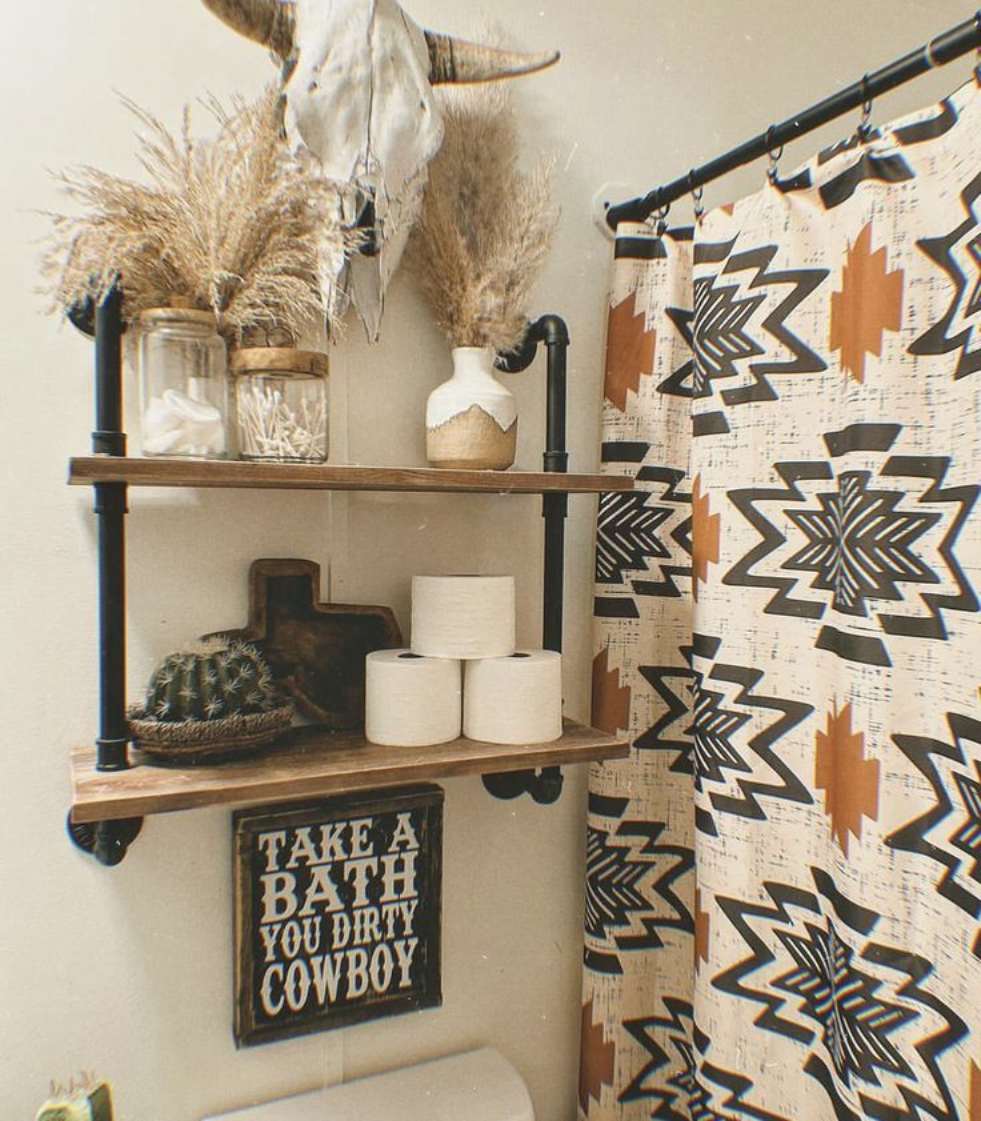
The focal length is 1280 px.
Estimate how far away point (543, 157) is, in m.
1.670
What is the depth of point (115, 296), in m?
1.298
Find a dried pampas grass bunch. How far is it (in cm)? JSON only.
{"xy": [208, 229], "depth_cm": 132.3}
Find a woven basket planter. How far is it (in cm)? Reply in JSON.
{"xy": [207, 736], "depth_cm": 134.6}
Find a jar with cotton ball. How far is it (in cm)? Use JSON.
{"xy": [183, 383], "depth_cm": 134.4}
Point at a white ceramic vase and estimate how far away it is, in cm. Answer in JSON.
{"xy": [472, 416], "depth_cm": 148.1}
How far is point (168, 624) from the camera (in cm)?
148.0
